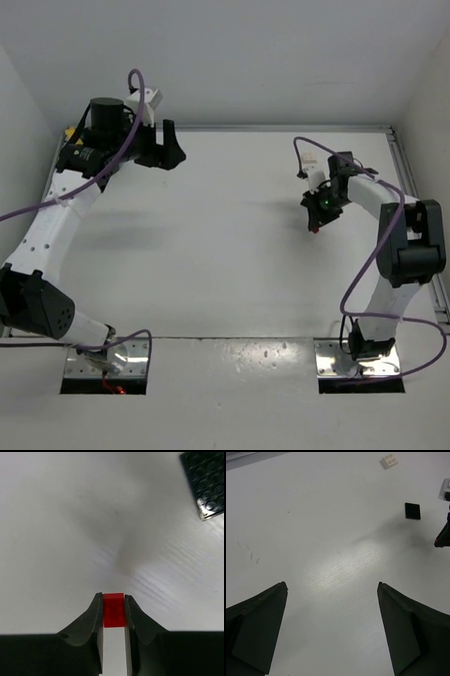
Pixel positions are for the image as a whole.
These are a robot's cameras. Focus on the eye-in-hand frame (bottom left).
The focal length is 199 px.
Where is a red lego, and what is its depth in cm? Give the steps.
Position in the image: (114, 611)
Endpoints: (114, 593), (114, 627)
Apparent size = 627 − 593 = 34 px
Physical size ≈ 2.5 cm
Depth = focal length × physical size / apparent size = 199 × 2.5 / 34 = 14.6 cm
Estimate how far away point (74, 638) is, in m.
0.071
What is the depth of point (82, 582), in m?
0.188
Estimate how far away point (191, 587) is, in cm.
17.1
